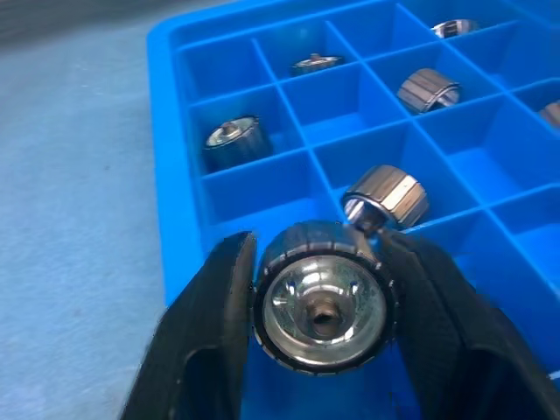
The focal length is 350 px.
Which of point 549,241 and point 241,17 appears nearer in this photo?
point 549,241

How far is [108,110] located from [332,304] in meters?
0.263

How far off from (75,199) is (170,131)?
0.103 m

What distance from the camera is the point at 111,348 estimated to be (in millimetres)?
155

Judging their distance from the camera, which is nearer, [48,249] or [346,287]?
[346,287]

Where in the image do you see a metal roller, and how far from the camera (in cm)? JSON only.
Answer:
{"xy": [321, 308], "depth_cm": 8.3}

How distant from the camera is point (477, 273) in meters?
0.138

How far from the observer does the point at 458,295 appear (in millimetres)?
66

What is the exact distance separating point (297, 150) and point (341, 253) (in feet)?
0.281

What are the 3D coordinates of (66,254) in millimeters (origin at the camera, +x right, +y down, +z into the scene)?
(-120, 23, 191)

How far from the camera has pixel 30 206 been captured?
218mm

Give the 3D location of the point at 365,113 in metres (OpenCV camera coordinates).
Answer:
(0.051, -0.060, 0.203)

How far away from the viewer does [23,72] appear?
333 millimetres

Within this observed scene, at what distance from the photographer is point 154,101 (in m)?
0.173

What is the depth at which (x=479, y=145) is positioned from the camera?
0.606 ft

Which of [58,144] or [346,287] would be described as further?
[58,144]

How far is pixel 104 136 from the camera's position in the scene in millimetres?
251

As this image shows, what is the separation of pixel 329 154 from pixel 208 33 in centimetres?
12.4
